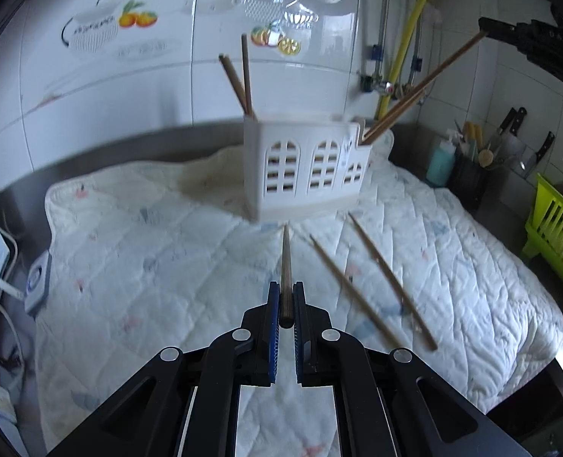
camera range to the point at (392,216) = 0.365 metres
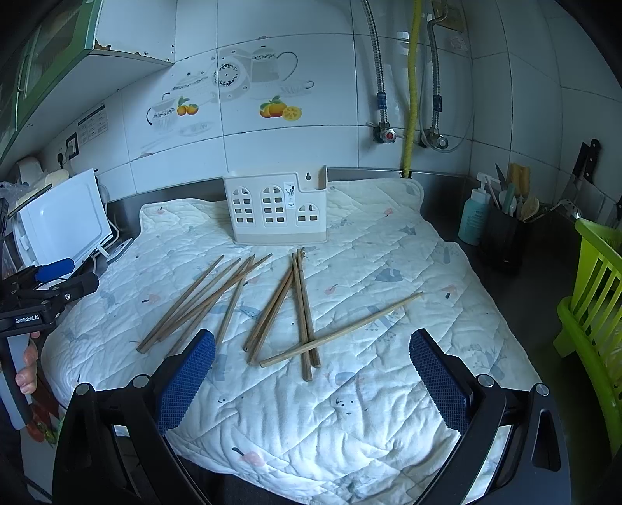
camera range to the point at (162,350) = 0.253 metres
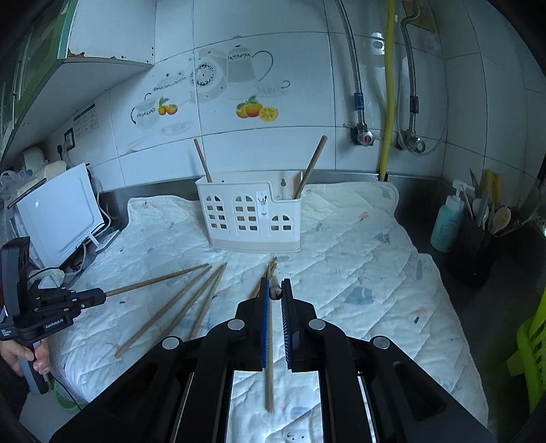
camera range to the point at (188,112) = 0.445 metres
